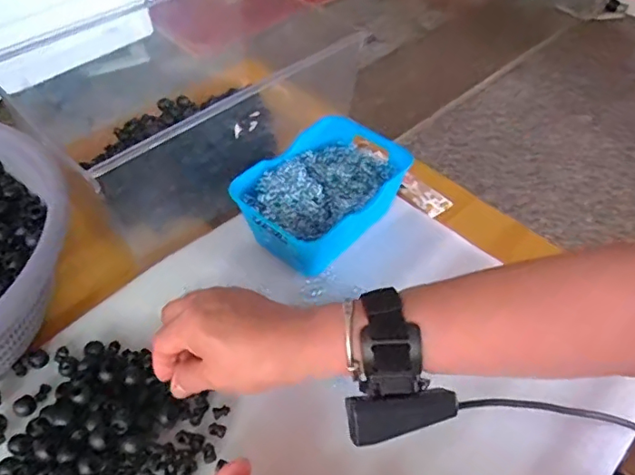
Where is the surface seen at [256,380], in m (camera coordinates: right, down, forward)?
(-0.039, 0.090, 0.337)

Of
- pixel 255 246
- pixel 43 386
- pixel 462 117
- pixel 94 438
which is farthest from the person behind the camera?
pixel 462 117

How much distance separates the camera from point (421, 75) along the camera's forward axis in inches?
60.24

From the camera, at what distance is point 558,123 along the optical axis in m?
1.418

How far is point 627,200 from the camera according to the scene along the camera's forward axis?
4.174ft

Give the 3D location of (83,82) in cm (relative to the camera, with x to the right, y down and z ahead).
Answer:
(-64.8, -43.2, 148.5)

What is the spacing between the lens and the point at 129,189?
20.60 inches

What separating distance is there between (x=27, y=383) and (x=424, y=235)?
36.0cm

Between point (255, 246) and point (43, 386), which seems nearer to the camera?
point (43, 386)

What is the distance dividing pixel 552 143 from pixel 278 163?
1101mm

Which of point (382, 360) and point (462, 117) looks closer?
point (382, 360)

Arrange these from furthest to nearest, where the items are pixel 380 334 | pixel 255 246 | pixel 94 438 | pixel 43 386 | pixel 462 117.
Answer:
pixel 462 117 → pixel 255 246 → pixel 43 386 → pixel 94 438 → pixel 380 334

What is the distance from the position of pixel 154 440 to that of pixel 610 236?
1.118 metres

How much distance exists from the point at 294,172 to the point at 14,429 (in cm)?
29.8

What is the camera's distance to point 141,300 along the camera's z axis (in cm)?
46.5

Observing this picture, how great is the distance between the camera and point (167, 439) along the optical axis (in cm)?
37.9

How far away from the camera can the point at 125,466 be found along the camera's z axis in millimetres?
365

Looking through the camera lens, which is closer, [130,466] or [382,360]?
[382,360]

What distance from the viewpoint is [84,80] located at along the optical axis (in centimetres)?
148.7

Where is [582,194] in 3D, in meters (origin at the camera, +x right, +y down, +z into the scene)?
(0.633, -0.103, 1.278)

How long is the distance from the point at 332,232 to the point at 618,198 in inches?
42.42

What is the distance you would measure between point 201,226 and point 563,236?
3.029ft

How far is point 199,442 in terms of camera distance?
38.0 cm
